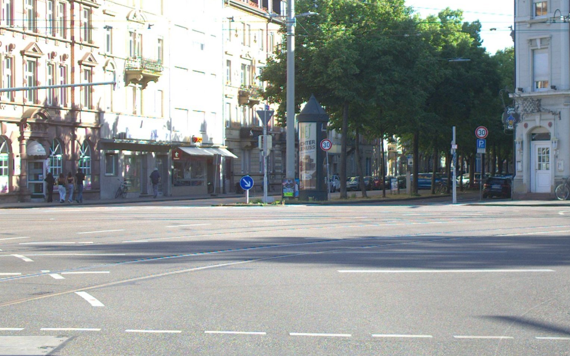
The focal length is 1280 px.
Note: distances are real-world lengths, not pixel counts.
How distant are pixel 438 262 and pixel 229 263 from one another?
3105 millimetres

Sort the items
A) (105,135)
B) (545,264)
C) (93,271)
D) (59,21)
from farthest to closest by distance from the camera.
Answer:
(105,135)
(59,21)
(545,264)
(93,271)

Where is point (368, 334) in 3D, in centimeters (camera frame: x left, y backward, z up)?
(-72, -1106, -135)

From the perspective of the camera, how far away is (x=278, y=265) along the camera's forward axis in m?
17.7

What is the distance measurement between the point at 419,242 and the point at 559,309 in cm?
977

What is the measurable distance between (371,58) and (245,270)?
5264 cm

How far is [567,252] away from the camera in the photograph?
20642 mm

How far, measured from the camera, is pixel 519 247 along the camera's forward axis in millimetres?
21702

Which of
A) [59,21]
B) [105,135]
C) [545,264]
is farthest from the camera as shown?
[105,135]

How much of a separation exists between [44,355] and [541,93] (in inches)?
2022

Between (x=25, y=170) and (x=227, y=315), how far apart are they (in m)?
56.6

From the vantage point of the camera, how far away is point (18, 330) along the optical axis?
10792mm

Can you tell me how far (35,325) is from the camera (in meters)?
11.2

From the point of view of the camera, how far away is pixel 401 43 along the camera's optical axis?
2691 inches

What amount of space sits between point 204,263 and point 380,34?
174ft

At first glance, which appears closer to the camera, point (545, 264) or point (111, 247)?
point (545, 264)

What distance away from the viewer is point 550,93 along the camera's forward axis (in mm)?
58385

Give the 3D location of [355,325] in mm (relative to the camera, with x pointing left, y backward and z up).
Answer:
(-635, -11450, -1319)

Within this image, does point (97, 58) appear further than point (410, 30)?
Yes

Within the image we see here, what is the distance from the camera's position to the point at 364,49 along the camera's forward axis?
66003 mm

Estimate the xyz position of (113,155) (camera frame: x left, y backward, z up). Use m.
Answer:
(10.30, -76.84, 1.35)

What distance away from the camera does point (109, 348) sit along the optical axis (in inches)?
391

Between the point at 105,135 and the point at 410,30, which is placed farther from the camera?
the point at 105,135
